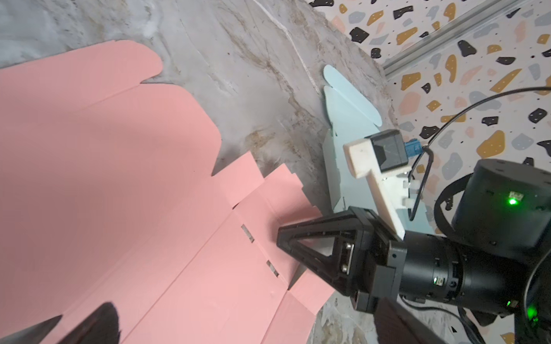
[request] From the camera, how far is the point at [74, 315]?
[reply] Somewhere near 15 centimeters.
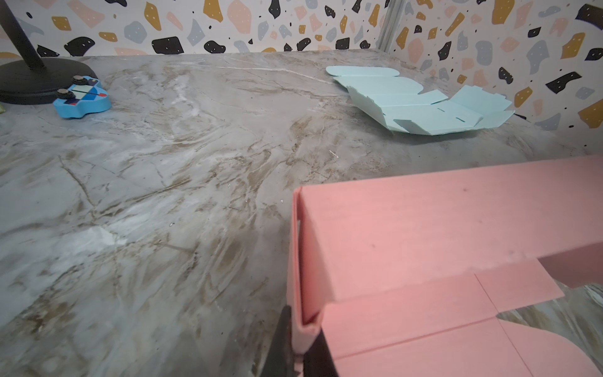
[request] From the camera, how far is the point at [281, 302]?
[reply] Somewhere near 16 centimeters.
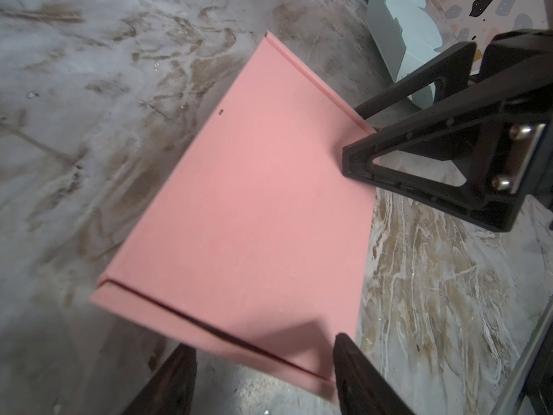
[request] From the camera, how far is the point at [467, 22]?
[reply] Somewhere near 57 centimeters.
